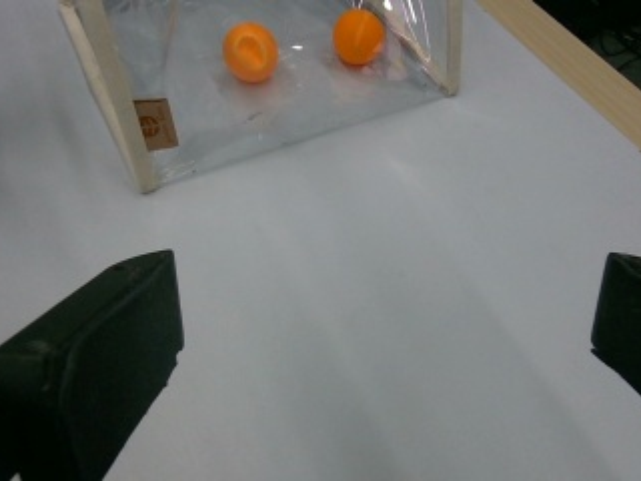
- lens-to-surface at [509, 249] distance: 27.3 centimetres
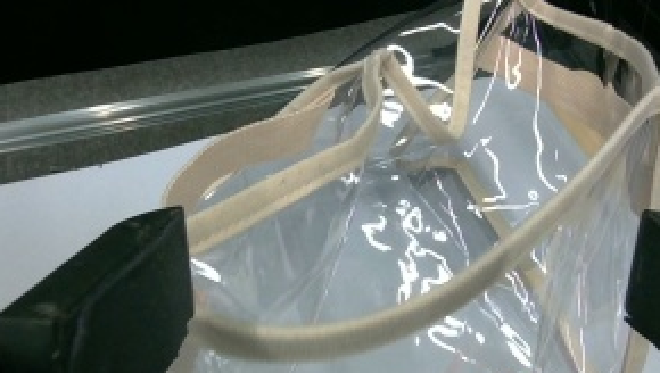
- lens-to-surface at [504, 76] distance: 32.8 centimetres
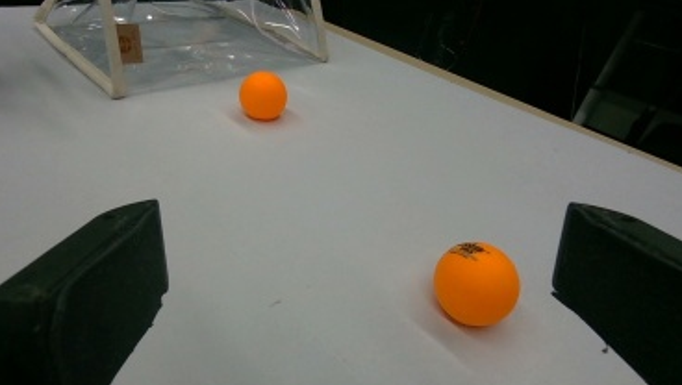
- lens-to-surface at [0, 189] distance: 22.3 centimetres
